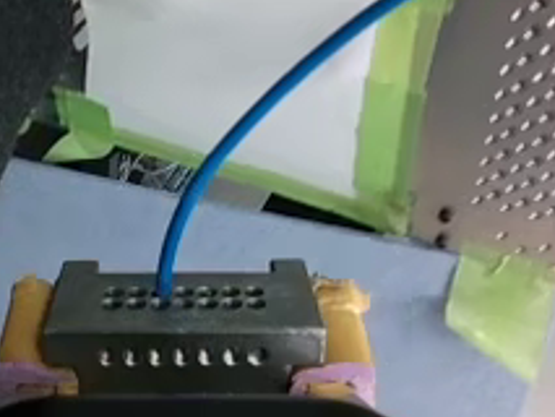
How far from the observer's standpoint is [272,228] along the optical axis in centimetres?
68.3

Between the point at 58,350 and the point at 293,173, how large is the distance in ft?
1.85

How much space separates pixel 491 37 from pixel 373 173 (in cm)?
15.5

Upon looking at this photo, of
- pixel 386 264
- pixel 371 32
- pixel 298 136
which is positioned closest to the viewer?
pixel 371 32

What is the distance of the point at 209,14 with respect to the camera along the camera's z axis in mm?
587

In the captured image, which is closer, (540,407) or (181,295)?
(181,295)

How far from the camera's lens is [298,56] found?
0.57 m

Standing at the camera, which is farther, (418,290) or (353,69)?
(418,290)

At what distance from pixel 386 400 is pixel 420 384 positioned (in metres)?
0.04

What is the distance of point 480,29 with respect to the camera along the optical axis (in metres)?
0.50

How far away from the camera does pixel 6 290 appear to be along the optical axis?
88.1 cm

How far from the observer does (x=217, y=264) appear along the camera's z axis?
2.389 feet

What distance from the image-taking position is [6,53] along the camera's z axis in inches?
24.25

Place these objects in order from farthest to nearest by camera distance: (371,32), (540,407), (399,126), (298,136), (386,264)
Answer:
(540,407)
(386,264)
(298,136)
(399,126)
(371,32)

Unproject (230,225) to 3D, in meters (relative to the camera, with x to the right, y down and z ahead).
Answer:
(-0.041, 0.015, 0.694)

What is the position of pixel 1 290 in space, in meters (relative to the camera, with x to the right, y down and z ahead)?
(-0.321, 0.096, 0.885)

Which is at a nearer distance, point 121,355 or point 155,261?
point 121,355

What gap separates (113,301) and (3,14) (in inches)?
22.08

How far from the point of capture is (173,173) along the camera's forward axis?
72.8 centimetres

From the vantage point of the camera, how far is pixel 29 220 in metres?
0.78

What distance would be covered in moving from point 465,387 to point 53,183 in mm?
422

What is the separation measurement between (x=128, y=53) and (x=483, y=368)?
410 millimetres

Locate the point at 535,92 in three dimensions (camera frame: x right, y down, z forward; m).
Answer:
(0.160, -0.073, 0.519)
